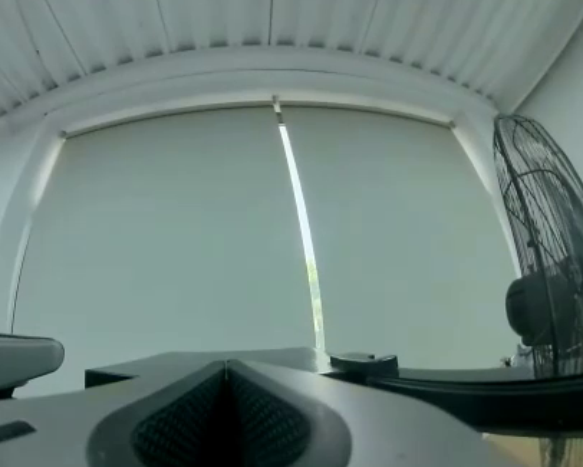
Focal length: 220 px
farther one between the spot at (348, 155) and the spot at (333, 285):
The spot at (348, 155).
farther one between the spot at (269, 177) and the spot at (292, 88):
The spot at (292, 88).
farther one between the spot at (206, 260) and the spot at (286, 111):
The spot at (286, 111).
